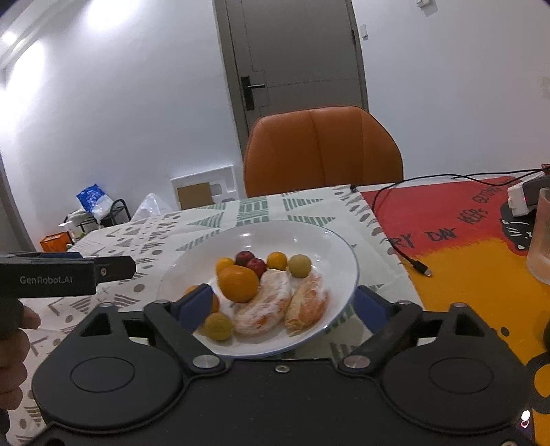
Distance (the pale green-yellow round fruit at (299, 266), the white plate at (341, 247)) (centimetres) ... 4.9
estimated depth of the pale green-yellow round fruit at (299, 266) (centimetres) ... 27.7
the orange at (238, 284)-the surface at (405, 145) closer to camera ... orange at (238, 284)
the red-and-yellow mat at (464, 268) camera depth (centimetres) ... 25.7
